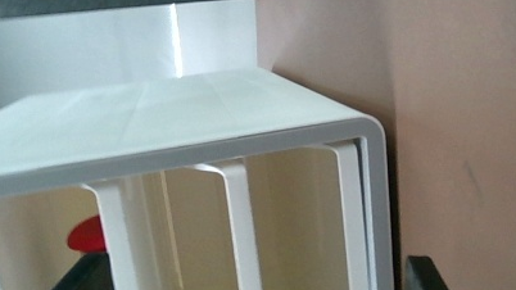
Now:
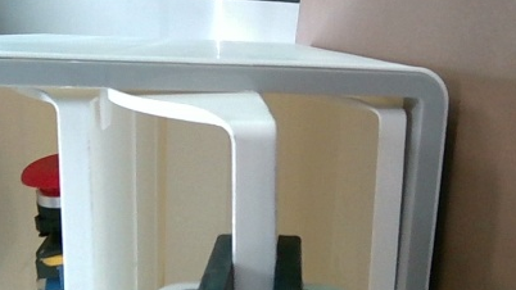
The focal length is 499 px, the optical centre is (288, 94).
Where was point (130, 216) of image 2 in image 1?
[152, 254]
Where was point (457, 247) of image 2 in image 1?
[408, 241]
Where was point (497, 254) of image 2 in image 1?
[432, 246]
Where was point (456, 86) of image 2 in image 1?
[390, 122]
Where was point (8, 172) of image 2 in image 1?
[47, 238]
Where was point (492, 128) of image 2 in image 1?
[417, 157]
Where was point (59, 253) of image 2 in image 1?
out of view
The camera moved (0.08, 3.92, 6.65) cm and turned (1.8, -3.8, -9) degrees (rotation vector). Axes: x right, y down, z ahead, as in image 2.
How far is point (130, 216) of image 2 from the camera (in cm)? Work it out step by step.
Match in image 1: (152, 254)
Lens distortion: small
Without the rotation = (152, 254) rotated by (-1.8, 3.8, 9) degrees = (161, 248)
Shift in y = 248 - 216 = 32 px
Pixels from centre = 248 - 94 = 154 px
Depth = (focal length * move down - pixels from centre * move ahead) / shift = (499 * 3.92 - 154 * 6.65) / 32 = (1956.08 - 1024.1) / 32 = 931.98 / 32 = 29.1 cm
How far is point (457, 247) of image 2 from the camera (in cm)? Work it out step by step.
Match in image 1: (408, 241)
Lens distortion: small
Without the rotation = (408, 241) rotated by (-1.8, 3.8, 9) degrees = (418, 281)
Shift in x = 418 - 457 = -39 px
Pixels from centre = 418 - 288 = 130 px
Depth = (focal length * move right - pixels from centre * move ahead) / shift = (499 * 0.08 - 130 * 6.65) / (-39) = (39.92 - 864.5) / (-39) = -824.58 / (-39) = 21.1 cm
